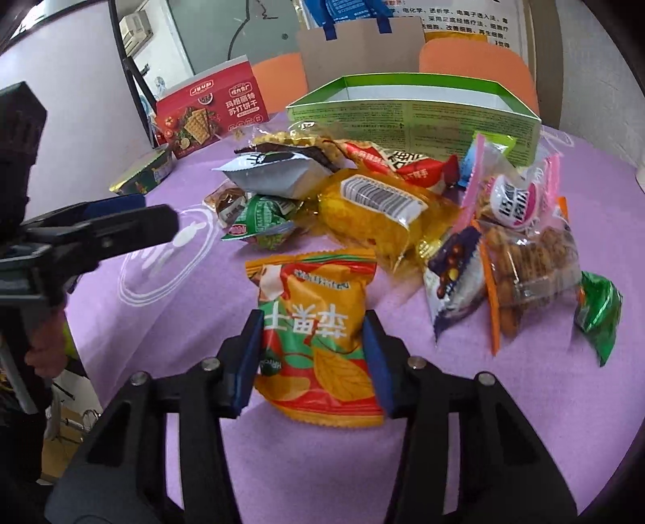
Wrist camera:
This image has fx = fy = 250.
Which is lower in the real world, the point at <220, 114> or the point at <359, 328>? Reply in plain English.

It's the point at <359, 328>.

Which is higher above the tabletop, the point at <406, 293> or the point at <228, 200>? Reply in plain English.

The point at <228, 200> is higher.

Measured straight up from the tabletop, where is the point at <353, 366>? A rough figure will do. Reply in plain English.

It's 3 centimetres up.

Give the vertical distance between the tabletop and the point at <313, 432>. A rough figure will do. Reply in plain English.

Its height is 0 centimetres.

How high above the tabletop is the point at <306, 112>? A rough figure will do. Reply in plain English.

It's 6 centimetres up.

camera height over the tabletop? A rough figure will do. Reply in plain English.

It's 13 centimetres up.

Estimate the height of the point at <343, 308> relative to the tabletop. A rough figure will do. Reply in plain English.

Its height is 3 centimetres.

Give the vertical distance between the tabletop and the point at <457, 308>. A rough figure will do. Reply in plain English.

It's 2 centimetres up.

